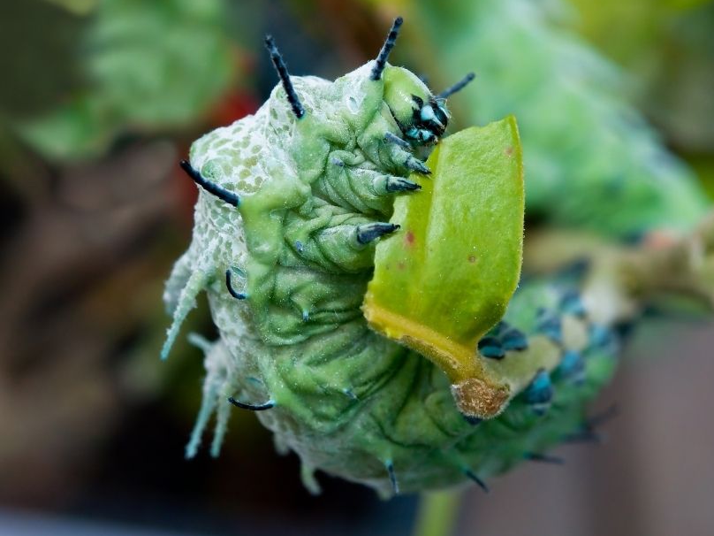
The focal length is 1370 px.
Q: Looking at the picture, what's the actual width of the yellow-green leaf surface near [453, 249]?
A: Roughly 1.4 centimetres
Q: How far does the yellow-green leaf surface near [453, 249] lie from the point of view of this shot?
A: Roughly 13.5 centimetres
